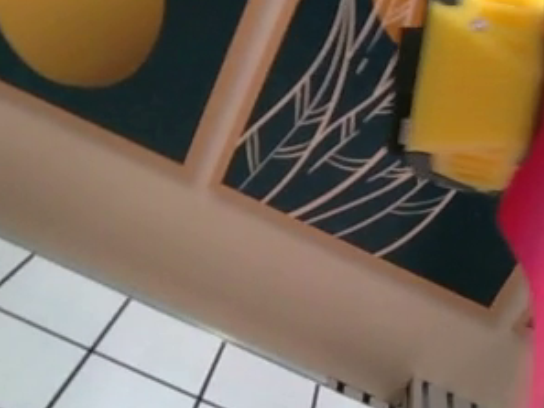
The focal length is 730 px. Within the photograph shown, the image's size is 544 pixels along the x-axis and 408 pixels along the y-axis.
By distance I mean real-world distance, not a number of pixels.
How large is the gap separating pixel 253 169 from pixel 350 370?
0.248 meters

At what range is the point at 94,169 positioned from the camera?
76.6cm

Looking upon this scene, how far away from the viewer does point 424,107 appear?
0.524 ft

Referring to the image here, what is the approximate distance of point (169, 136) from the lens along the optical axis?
0.743 m

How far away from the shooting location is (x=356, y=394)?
752 millimetres

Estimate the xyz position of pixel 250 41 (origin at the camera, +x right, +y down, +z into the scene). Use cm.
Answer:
(-2.0, -15.5, 69.7)

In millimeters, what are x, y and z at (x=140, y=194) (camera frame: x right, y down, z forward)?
(-135, -9, 766)

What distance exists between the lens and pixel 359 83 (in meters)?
0.690

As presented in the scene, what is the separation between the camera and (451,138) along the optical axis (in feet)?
0.505

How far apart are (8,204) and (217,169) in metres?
0.231

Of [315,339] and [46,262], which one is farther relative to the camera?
[315,339]

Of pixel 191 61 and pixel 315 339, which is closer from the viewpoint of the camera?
pixel 191 61

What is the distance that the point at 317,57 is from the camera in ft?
2.262

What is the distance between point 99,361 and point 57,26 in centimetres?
33.0

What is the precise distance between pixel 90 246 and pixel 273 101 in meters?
0.256

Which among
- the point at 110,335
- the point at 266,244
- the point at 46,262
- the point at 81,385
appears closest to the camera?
the point at 81,385

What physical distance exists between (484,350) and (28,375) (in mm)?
456

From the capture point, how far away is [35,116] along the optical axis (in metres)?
0.759

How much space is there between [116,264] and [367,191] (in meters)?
0.285

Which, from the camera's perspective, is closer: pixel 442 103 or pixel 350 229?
pixel 442 103

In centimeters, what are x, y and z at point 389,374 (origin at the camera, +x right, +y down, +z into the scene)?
(13.0, 18.7, 78.6)

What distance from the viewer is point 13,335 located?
1.981ft

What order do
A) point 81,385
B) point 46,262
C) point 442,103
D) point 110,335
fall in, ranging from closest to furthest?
point 442,103, point 81,385, point 110,335, point 46,262
